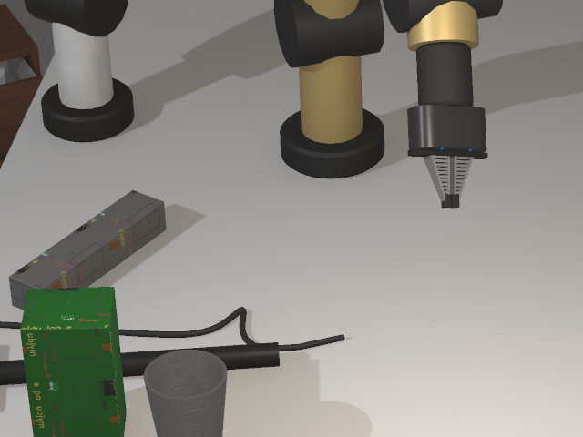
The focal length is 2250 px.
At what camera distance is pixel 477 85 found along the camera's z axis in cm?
281.0

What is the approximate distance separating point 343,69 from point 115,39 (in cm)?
46.8

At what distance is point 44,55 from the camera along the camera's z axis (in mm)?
4609

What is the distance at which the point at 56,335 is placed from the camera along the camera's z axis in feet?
7.000

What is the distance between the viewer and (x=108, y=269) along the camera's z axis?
97.84 inches

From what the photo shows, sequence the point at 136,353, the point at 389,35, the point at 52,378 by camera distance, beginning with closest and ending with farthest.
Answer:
the point at 52,378 < the point at 136,353 < the point at 389,35

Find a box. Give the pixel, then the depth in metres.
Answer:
(93, 247), 2.460 metres

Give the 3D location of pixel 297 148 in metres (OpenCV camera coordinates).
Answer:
(0.007, -0.081, 2.631)

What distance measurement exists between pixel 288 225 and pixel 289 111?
258mm

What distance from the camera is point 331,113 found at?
2.613 metres

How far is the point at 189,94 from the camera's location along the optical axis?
9.244 ft

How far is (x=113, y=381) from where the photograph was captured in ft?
7.097

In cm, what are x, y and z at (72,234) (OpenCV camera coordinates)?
(-24.1, 1.8, 248.3)

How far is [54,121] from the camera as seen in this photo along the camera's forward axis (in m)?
2.723

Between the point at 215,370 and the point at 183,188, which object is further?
the point at 183,188

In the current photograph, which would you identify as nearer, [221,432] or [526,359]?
[221,432]

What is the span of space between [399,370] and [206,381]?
232 millimetres

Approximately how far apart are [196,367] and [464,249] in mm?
438
